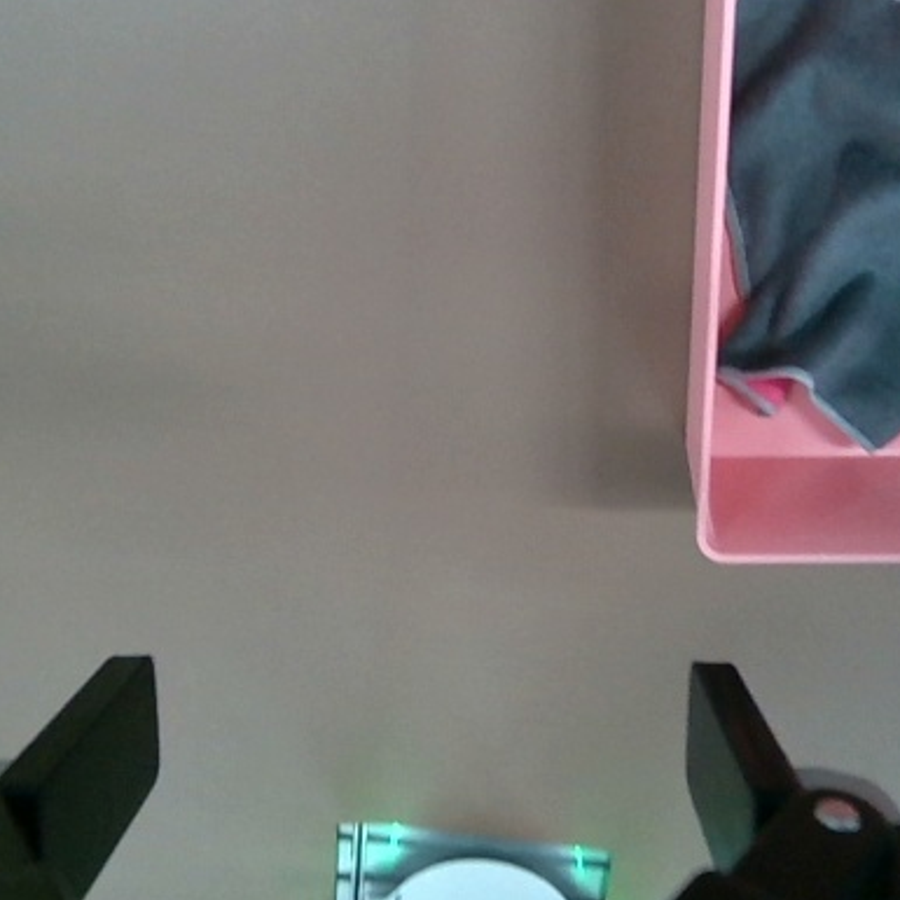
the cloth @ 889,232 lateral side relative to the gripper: right
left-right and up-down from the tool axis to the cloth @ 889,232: right by 22.0 cm, up by 8.6 cm
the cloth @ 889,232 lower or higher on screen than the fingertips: higher
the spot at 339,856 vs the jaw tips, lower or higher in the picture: lower
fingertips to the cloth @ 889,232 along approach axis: 31.4 cm
